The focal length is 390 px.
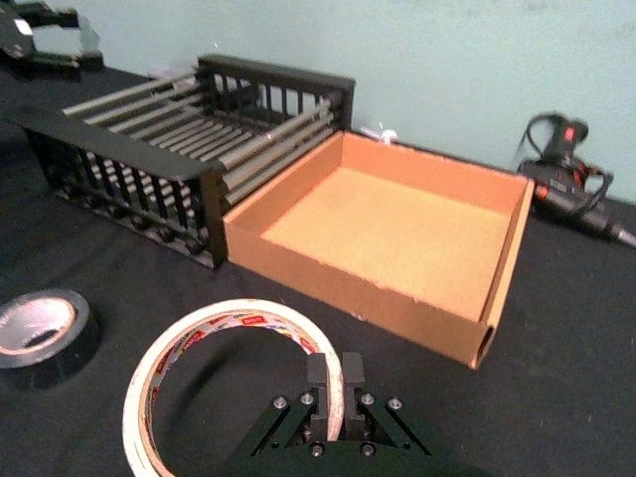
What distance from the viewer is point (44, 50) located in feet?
2.82

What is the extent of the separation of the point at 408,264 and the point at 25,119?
1.101ft

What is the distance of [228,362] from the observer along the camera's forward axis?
242 millimetres

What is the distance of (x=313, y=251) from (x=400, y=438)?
0.654ft

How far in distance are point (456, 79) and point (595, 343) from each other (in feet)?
1.04

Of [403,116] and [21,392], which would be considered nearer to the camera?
[21,392]

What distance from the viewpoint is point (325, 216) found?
36.9 cm

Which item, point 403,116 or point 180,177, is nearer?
point 180,177

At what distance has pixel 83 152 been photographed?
1.106 feet

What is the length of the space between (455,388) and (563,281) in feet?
0.48

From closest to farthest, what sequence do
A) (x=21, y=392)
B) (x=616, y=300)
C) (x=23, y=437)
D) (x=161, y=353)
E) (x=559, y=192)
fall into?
(x=161, y=353) → (x=23, y=437) → (x=21, y=392) → (x=616, y=300) → (x=559, y=192)

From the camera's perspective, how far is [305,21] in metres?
0.51

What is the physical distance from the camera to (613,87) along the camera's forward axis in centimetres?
37.6

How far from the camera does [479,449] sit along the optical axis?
0.20m

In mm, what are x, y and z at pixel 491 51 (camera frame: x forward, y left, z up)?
(413, -182, 206)

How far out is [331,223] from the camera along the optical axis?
36.0 cm

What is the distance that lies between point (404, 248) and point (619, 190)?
27.1cm

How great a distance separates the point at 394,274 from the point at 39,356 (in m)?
0.24

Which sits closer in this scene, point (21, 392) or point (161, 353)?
point (161, 353)

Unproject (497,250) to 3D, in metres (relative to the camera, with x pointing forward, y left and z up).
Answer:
(0.334, -0.152, -0.006)

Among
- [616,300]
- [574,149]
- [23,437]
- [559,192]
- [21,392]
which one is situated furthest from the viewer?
[574,149]

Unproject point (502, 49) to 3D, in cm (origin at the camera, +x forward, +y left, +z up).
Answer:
(40.7, -19.1, 20.5)

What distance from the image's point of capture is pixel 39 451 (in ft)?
0.65
